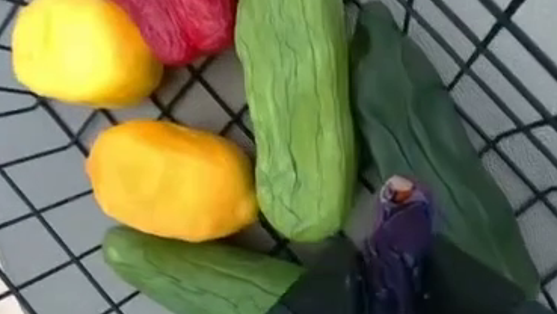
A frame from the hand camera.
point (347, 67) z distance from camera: 182 mm
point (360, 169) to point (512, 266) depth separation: 33 mm
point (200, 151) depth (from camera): 196 mm
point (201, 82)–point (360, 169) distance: 90 mm
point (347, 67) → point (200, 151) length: 66 mm
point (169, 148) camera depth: 197 mm
